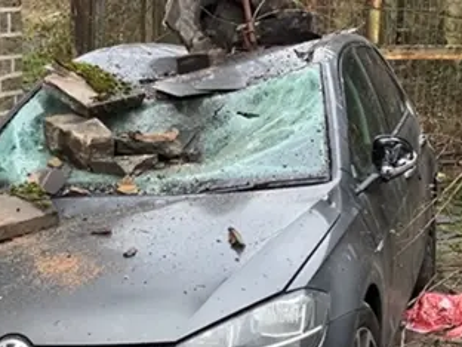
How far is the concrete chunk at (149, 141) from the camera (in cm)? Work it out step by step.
Edges: (115, 147), (181, 142)
Physical span ≈ 28.3 cm
Span in pixels = √((181 − 115)² + (147 − 142)²) = 66 px
Focal length ≈ 1070 px
Depth = focal length × physical span ÷ span in pixels = 1070 × 28.3 ÷ 66 = 458.8 cm
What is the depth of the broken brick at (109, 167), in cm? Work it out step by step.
Edges: (88, 165), (124, 170)
Physical span ≈ 15.4 cm
Span in pixels = √((124 − 88)² + (170 − 165)²) = 36 px
Depth = focal length × physical span ÷ span in pixels = 1070 × 15.4 ÷ 36 = 457.7 cm
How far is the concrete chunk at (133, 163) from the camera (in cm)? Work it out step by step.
Edges: (115, 161), (158, 158)
Physical span ≈ 18.3 cm
Span in pixels = √((158 − 115)² + (161 − 158)²) = 43 px
Depth = focal length × physical span ÷ span in pixels = 1070 × 18.3 ÷ 43 = 455.4 cm
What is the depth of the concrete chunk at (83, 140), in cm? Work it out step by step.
Edges: (44, 140), (114, 140)
Physical span ≈ 30.3 cm
Span in pixels = 114 − 44 = 70 px
Depth = focal length × physical span ÷ span in pixels = 1070 × 30.3 ÷ 70 = 463.2 cm
